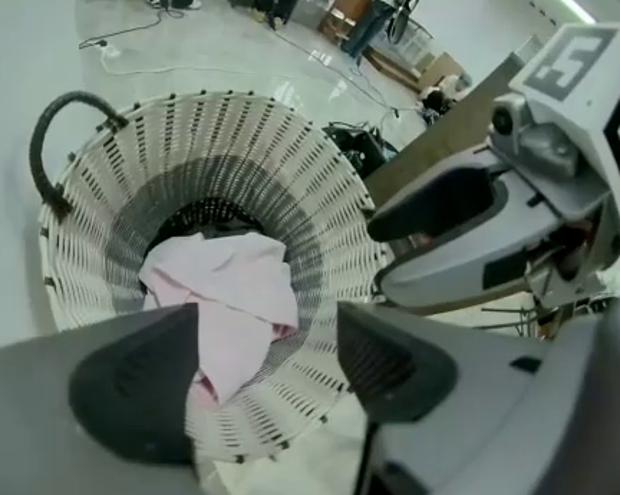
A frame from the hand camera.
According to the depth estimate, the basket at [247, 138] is thirty-four centimetres from the camera.
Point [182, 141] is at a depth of twenty-seven centimetres.
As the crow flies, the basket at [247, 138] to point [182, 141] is twelve centimetres.
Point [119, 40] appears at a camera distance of forty-nine centimetres.
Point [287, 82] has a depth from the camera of one hundred seven centimetres.
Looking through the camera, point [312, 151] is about thirty-five centimetres away.
